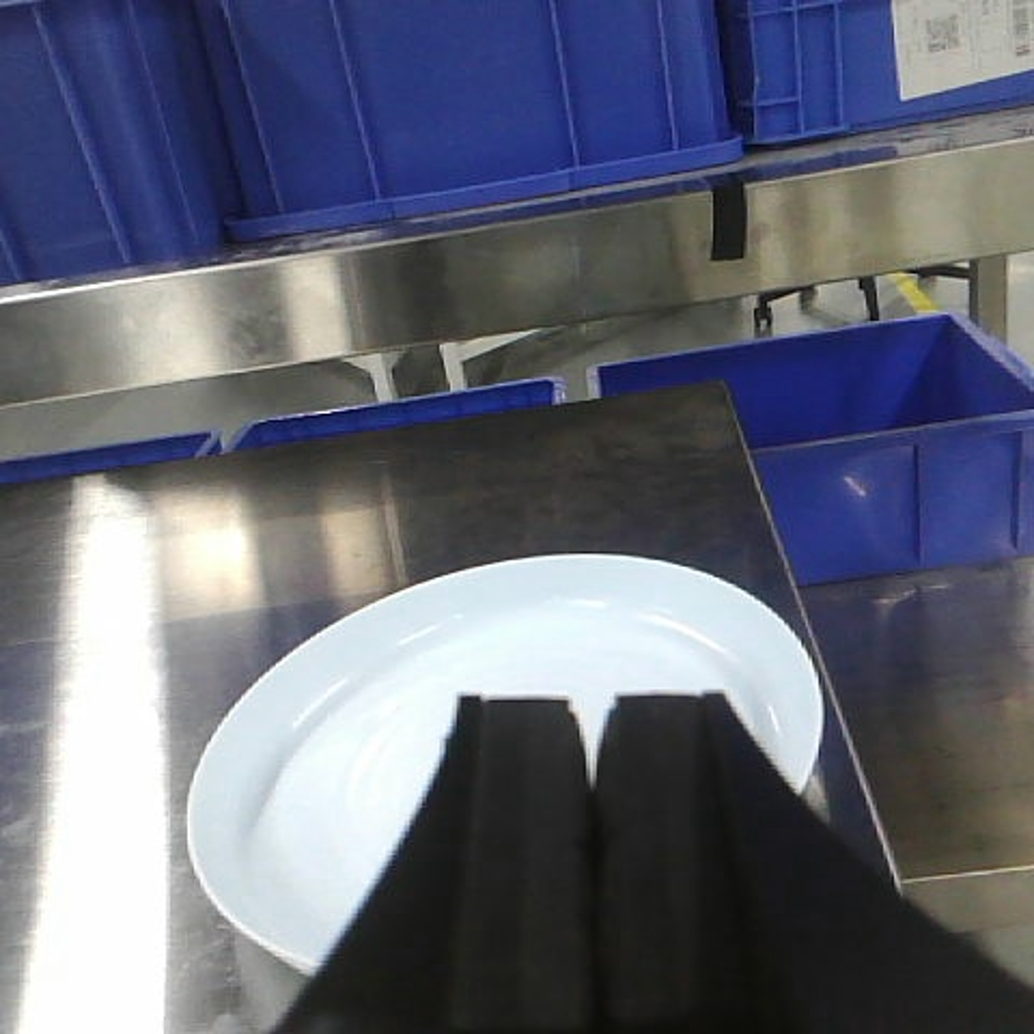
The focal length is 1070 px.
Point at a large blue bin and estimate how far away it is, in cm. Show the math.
Pixel: (373, 108)
Edge pixels: (227, 119), (718, 55)
Size in the image = sqrt((718 - 227)^2 + (119 - 55)^2) = 495 px
Actual size ≈ 29.9 cm
Depth = focal length * actual size / size in the image = 1070 * 29.9 / 495 = 64.6 cm
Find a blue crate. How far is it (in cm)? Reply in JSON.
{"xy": [899, 436], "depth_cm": 109.7}
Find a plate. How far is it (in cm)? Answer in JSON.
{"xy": [315, 770], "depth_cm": 33.9}
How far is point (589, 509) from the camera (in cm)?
48.4
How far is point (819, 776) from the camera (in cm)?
30.2
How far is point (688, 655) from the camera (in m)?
0.359
